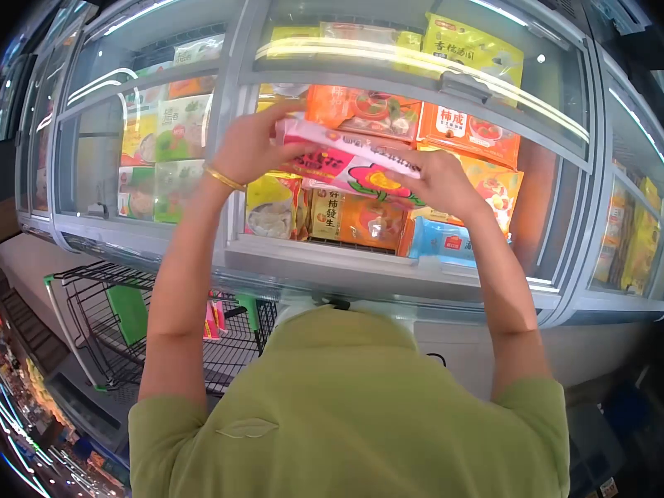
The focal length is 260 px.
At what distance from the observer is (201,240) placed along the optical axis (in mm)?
249

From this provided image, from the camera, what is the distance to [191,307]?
25.1 centimetres

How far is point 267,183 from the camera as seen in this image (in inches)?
22.76

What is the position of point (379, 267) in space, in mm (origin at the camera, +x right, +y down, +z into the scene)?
(76, 30, 404)

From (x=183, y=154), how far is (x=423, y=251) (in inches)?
27.43

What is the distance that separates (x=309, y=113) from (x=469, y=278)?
490 millimetres

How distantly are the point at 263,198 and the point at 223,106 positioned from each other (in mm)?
283

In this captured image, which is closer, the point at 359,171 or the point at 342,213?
the point at 359,171

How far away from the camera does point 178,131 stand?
1.923 ft

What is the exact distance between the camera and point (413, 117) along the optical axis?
1.704 ft

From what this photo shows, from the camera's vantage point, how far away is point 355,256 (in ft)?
1.35

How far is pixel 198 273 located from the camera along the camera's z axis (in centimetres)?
25.6

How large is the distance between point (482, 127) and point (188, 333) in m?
0.69

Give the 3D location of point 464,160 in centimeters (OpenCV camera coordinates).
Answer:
(29.6, -20.1, 48.9)

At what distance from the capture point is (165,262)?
0.774 feet

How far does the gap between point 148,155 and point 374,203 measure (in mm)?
780

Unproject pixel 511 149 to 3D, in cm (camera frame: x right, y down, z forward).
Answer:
(44.2, -25.1, 47.9)

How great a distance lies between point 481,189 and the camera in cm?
50.9

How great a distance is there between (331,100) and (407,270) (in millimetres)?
423
